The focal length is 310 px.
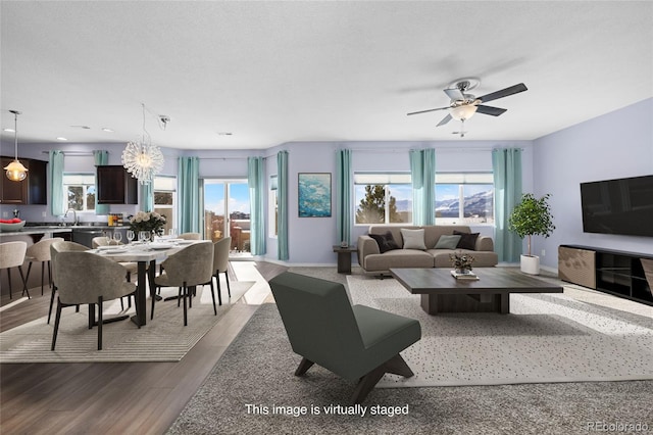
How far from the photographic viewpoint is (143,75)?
134 inches

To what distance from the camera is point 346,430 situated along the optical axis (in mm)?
1661

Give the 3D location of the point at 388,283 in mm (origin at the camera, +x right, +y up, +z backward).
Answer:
(1034, -1102, -5172)

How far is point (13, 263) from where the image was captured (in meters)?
3.96

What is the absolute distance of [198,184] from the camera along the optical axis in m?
7.43

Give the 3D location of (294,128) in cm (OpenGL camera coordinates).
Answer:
(-59, 164, -567)

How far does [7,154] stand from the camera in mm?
6707

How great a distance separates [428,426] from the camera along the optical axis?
5.54 feet

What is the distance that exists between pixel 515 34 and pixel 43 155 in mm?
8951

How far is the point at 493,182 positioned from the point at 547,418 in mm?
5849

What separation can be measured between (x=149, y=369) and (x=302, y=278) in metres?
1.50

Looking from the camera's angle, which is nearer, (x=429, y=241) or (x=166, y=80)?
(x=166, y=80)

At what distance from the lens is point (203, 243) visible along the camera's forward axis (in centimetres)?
344

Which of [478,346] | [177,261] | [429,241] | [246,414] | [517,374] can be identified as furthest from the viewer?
[429,241]

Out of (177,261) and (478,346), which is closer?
(478,346)

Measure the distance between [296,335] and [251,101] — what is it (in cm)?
339

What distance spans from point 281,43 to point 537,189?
245 inches

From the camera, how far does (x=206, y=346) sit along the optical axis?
2752 mm

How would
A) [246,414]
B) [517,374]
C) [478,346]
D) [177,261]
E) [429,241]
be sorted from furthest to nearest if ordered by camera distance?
[429,241] → [177,261] → [478,346] → [517,374] → [246,414]

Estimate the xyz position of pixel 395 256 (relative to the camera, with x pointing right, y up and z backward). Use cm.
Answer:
(120, -68, -536)

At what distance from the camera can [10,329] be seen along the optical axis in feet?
10.2

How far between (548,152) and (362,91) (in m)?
4.55
